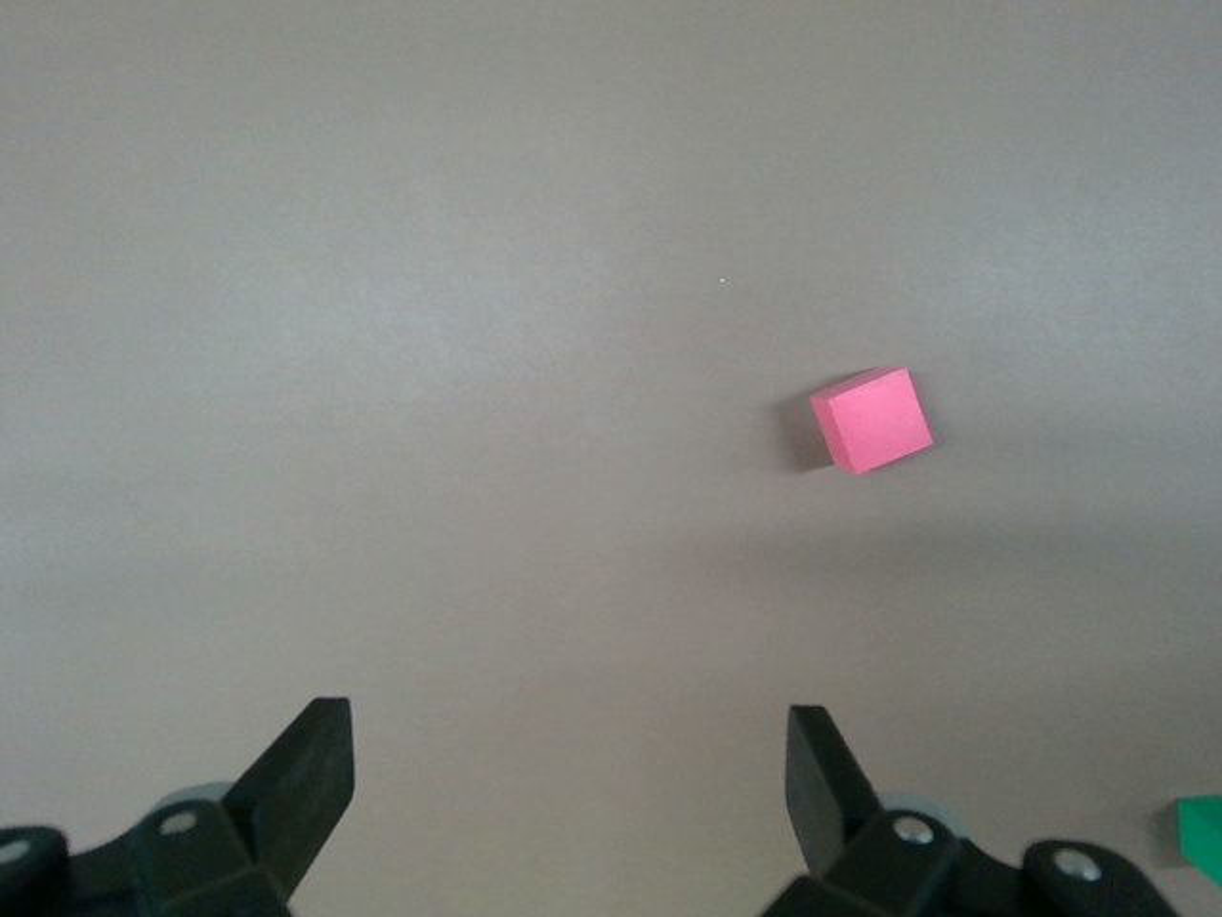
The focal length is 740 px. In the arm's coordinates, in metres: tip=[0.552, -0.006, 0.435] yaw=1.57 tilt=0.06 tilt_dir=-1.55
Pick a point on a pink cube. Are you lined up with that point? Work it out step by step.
Pink cube: pixel (871, 419)
Spot straight below the gripper: (635, 494)
Error right in the picture ≈ 0.172 m
Error up in the picture ≈ 0.060 m
Picture right, in the arm's axes = (cos(yaw), sin(yaw)) = (cos(1.57), sin(1.57)) = (0.001, 1.000)
Picture up, in the arm's axes = (-sin(yaw), cos(yaw)) = (-1.000, 0.001)
Move = error right × picture right + error up × picture up = 0.172 × (0.001, 1.000) + 0.060 × (-1.000, 0.001) = (-0.060, 0.172) m
Target = tip + move = (0.552, -0.006) + (-0.060, 0.172) = (0.492, 0.166) m
Length of the move = √((-0.060)² + 0.172²) = 0.182 m
Lined up (within 0.02 m)? 0.182 ≥ 0.02, so no
